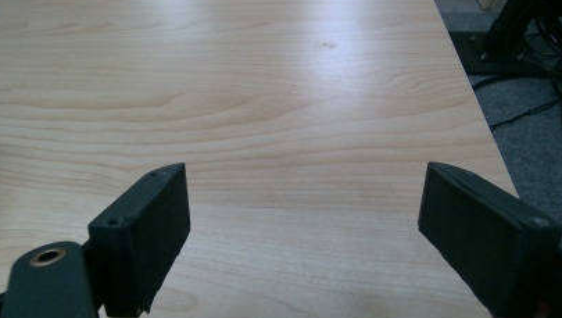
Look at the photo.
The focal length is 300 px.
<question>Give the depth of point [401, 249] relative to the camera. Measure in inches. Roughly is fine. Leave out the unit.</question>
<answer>5</answer>
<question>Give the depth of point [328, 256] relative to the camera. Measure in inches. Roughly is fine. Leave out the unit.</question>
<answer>5</answer>
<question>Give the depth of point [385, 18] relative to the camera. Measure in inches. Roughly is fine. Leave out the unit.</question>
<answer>10</answer>
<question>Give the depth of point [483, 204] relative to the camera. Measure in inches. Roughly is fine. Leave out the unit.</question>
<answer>3</answer>
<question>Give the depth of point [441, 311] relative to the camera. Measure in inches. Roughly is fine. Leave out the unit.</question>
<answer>5</answer>
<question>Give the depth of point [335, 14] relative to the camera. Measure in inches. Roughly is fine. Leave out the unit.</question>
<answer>11</answer>
